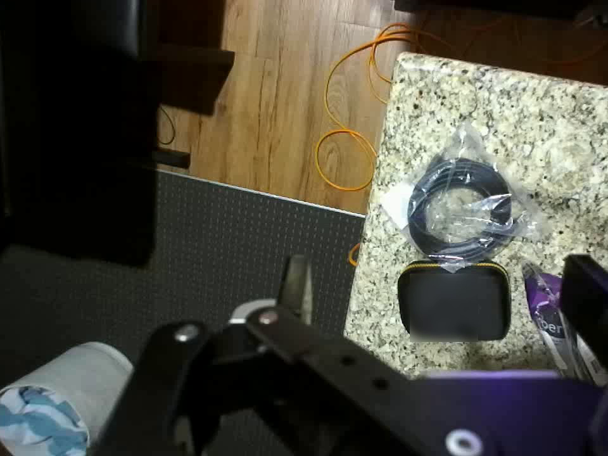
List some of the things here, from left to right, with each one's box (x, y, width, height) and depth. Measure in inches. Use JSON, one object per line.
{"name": "clear plastic bag", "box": [383, 123, 162, 149], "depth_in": 23.2}
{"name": "black zippered case", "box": [398, 260, 113, 81], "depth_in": 22.6}
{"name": "coiled black cable", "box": [408, 158, 104, 105], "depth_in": 21.6}
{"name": "purple plastic package", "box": [522, 262, 69, 119], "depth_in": 21.1}

